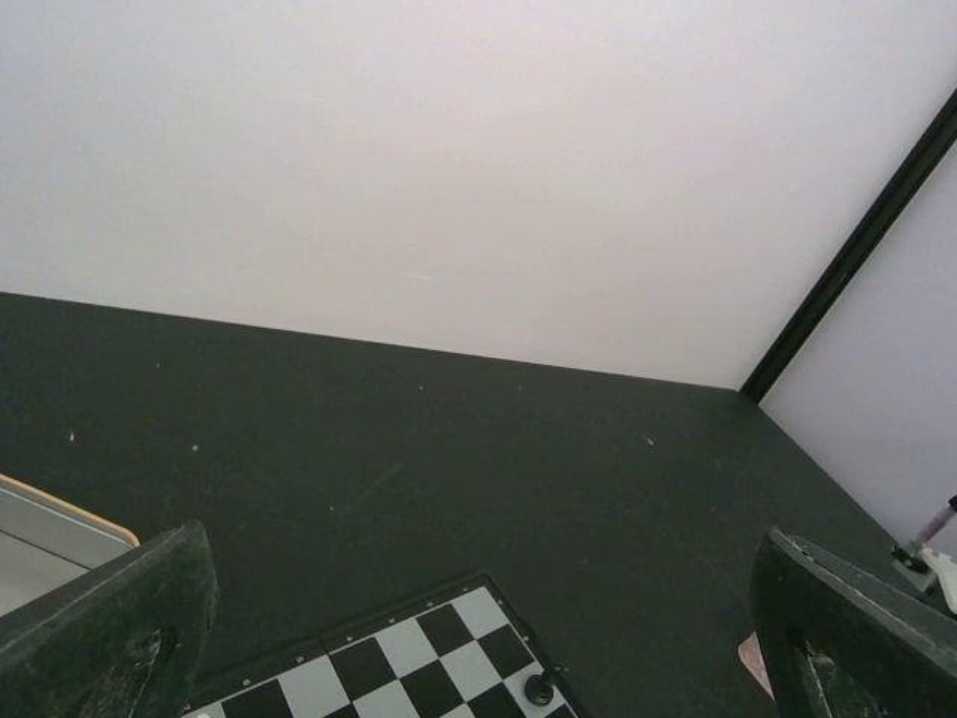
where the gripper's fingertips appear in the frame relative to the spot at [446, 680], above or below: above
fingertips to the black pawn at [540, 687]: 335mm
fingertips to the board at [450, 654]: 328mm
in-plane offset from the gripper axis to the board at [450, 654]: 23mm to the left, 266mm down
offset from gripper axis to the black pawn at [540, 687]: 36mm to the right, 281mm down
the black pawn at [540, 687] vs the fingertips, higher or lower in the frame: lower
